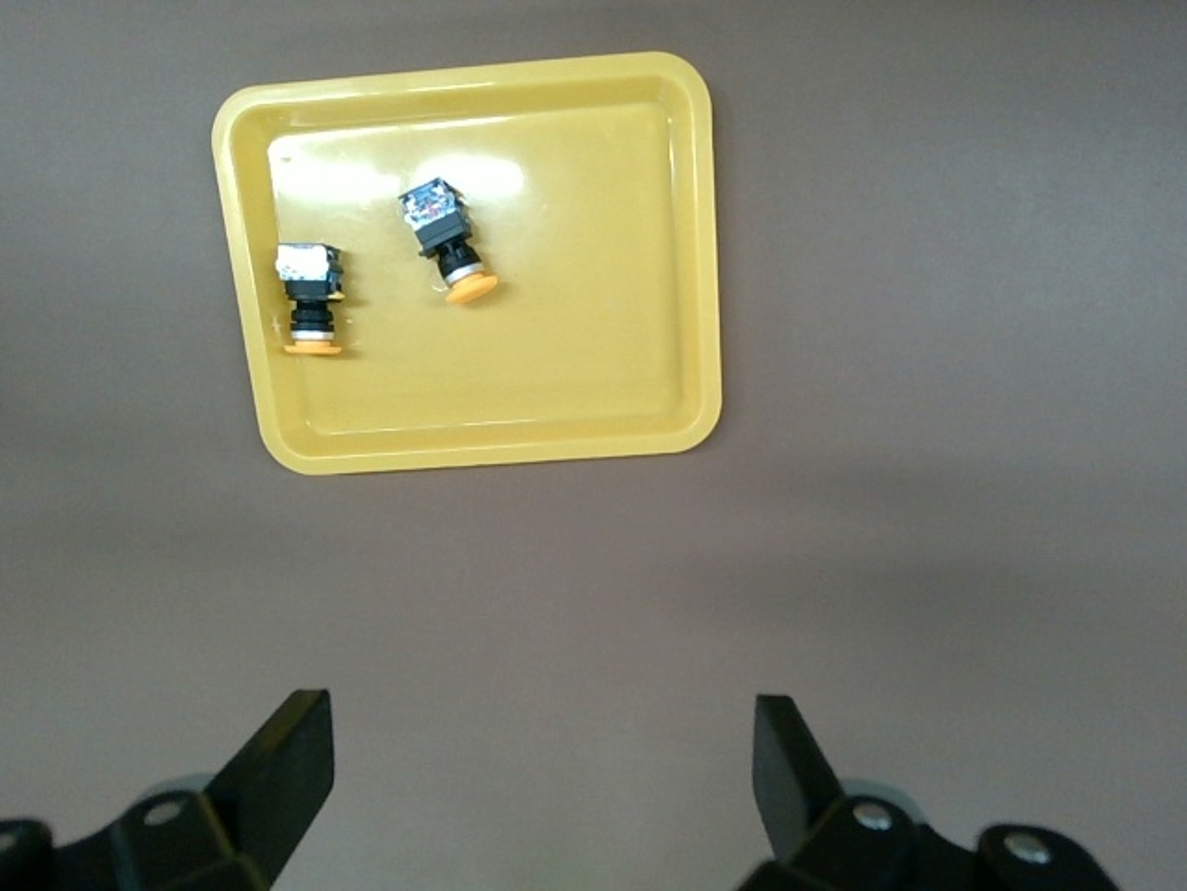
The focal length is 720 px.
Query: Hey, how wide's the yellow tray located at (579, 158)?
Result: Approximately 13.1 inches
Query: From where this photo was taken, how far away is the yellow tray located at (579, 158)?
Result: Approximately 19.8 inches
